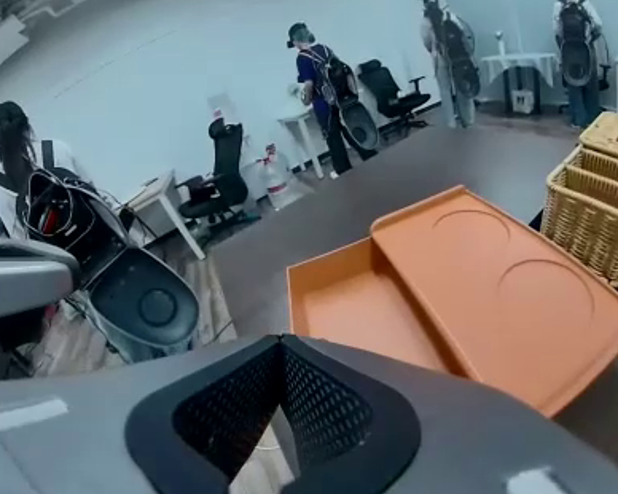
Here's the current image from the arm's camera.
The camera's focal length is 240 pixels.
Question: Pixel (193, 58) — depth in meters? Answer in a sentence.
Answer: I'd say 1.89 metres.

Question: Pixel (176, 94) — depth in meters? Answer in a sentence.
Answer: I'd say 1.99 metres.

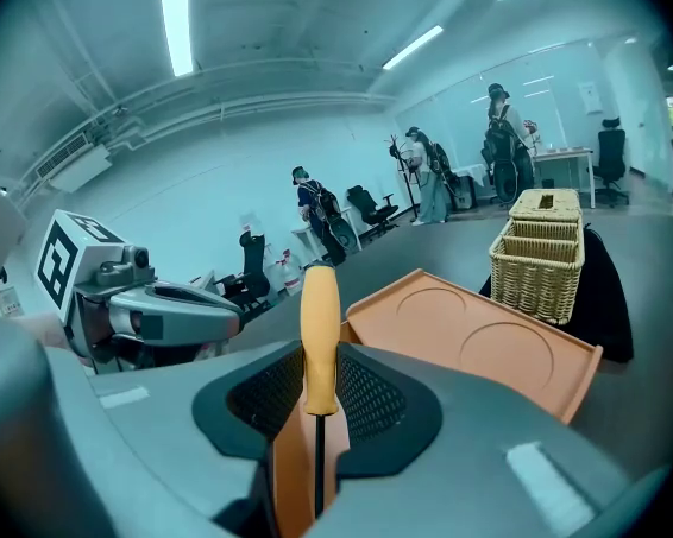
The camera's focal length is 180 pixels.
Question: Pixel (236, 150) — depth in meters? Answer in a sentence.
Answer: I'd say 2.15 metres.

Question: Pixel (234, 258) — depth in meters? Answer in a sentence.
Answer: I'd say 2.41 metres.

